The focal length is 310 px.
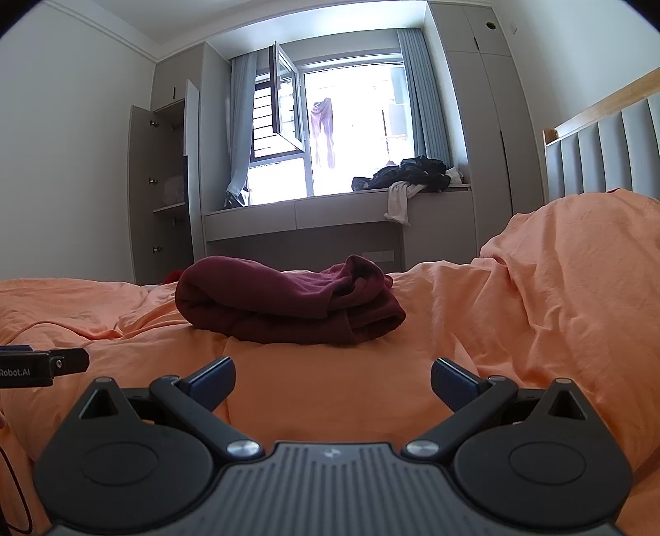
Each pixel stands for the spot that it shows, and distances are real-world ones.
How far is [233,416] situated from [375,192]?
1802 millimetres

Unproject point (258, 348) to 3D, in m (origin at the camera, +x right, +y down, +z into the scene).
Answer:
(-0.070, 0.054, 0.274)

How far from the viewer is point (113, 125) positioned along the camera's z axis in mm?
1612

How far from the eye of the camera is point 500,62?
1.505 metres

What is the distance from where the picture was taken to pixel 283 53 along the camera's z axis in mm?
1962

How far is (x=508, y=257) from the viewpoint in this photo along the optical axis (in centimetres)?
46.9

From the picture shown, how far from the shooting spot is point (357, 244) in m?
2.420

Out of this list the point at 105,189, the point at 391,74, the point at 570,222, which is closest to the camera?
the point at 570,222

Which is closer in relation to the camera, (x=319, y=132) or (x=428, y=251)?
(x=428, y=251)

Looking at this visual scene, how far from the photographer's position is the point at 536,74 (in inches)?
50.26

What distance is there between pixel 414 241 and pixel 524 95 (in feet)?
4.606

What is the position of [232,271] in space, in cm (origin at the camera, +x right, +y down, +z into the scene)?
(-9.9, -1.7, 28.8)

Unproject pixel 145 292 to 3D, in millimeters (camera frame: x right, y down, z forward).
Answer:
(-696, 10, 985)

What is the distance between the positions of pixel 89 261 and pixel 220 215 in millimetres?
1007

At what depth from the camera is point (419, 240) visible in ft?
5.975

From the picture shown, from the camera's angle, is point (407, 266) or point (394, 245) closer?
point (407, 266)

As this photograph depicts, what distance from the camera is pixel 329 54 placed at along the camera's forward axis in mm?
2194

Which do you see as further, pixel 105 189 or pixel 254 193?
pixel 254 193

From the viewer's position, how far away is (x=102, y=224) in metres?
1.654

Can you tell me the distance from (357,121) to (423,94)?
0.677m

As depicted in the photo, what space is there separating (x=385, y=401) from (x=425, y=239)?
173.7cm

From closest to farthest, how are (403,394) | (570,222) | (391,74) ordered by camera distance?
1. (403,394)
2. (570,222)
3. (391,74)

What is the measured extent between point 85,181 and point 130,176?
456 millimetres
